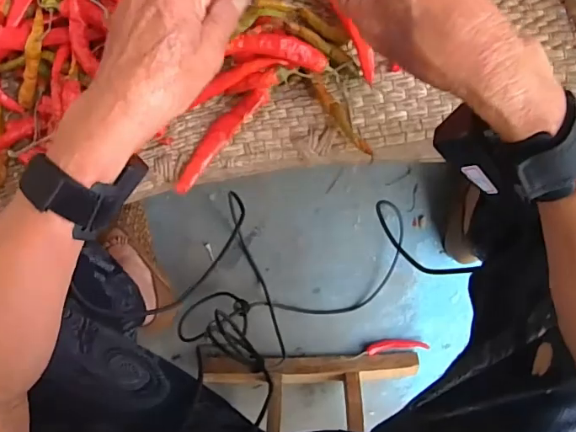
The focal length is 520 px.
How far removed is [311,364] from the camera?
0.734m

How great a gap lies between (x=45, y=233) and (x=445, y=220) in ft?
1.932

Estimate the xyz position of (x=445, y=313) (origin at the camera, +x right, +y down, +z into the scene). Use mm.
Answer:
(243, 146, 754)

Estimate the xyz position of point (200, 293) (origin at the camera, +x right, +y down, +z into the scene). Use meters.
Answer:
(-0.124, 0.112, 0.729)

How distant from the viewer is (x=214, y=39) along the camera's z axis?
0.952 ft

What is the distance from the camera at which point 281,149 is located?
1.249 ft

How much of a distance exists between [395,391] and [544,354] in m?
0.453

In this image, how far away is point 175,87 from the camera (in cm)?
27.3

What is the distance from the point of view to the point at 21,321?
252 millimetres

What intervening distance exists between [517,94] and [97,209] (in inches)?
8.82

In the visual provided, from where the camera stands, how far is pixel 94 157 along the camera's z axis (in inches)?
10.11

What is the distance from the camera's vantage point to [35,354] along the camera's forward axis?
0.267 m

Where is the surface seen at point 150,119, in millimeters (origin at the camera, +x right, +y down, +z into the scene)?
(-74, -53, 270)

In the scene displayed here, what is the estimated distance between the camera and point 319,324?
75.2 centimetres

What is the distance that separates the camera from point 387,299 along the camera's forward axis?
0.754m

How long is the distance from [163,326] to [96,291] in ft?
1.020
